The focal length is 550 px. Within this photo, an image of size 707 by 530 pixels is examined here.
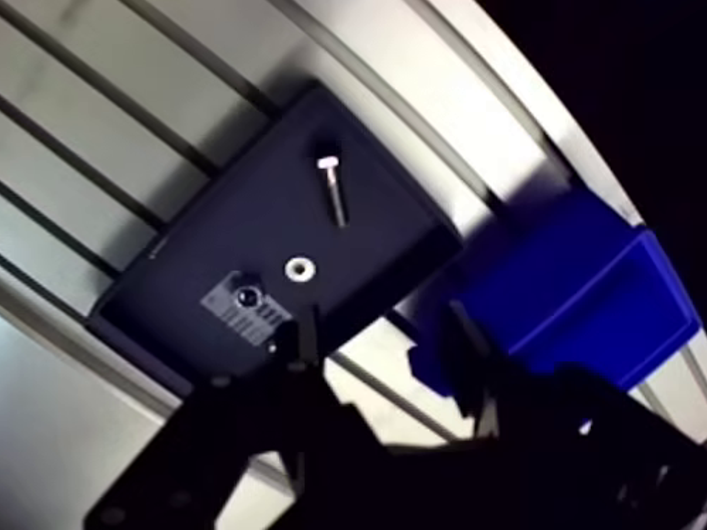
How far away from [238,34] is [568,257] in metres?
0.222

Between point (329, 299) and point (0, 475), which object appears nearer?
point (329, 299)

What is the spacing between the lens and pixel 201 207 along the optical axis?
30.9cm

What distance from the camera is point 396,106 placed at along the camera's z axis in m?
0.304

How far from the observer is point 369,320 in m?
0.332

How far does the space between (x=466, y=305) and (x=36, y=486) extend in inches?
16.62

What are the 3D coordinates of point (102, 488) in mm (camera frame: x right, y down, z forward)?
(-222, 204, 424)

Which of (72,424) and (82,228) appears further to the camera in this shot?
(72,424)

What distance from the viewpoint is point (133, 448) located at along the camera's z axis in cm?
40.1

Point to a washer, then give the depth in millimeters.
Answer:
[298,265], 333 millimeters

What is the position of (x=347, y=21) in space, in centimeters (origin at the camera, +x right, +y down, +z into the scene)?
(0.0, -13.0, 27.2)

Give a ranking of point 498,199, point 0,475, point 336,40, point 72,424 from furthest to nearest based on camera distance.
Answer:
point 0,475, point 72,424, point 498,199, point 336,40

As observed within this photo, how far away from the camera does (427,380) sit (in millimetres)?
327

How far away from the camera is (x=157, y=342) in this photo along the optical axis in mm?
350

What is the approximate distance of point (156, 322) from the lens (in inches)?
13.55

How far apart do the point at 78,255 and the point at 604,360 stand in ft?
1.183

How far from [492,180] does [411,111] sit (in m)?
0.066

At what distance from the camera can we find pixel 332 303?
0.349 metres
